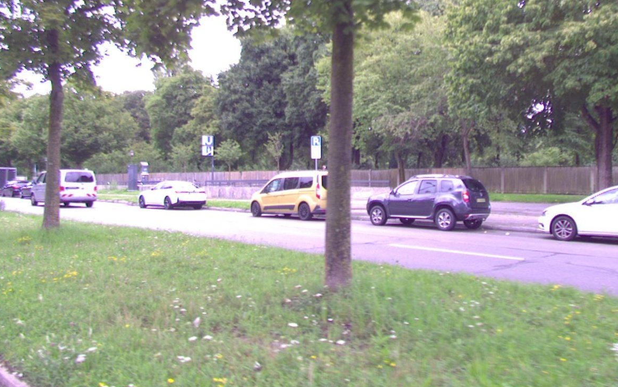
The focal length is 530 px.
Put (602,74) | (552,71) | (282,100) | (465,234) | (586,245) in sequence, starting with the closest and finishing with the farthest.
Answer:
(586,245) → (465,234) → (602,74) → (552,71) → (282,100)

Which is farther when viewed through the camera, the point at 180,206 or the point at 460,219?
the point at 180,206

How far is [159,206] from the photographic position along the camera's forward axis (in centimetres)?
2874

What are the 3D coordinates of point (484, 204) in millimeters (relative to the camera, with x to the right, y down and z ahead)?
(5328, 332, 15521)

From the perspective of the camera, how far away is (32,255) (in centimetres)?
888

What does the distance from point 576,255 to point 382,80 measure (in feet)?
100

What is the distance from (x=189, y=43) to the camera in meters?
6.98

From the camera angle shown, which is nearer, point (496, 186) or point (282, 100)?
point (496, 186)

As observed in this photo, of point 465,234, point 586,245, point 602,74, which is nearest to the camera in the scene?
point 586,245

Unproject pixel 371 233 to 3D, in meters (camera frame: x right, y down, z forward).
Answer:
(1.77, 1.09, 14.63)

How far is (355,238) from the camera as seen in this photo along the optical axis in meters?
13.2

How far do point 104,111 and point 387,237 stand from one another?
52.8m

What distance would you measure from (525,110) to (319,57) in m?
24.3

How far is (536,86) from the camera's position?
22.4m

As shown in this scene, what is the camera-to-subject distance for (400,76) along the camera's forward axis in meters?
36.9

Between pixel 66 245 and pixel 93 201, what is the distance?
779 inches

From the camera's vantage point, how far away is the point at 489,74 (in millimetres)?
18379

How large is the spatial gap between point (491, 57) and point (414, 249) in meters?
10.0

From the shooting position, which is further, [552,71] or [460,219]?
[552,71]

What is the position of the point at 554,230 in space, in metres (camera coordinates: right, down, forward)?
(6.24, 0.92, 12.78)

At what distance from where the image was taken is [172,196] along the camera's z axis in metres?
27.7

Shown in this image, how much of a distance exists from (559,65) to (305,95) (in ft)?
113

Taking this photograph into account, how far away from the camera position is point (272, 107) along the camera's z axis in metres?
58.4
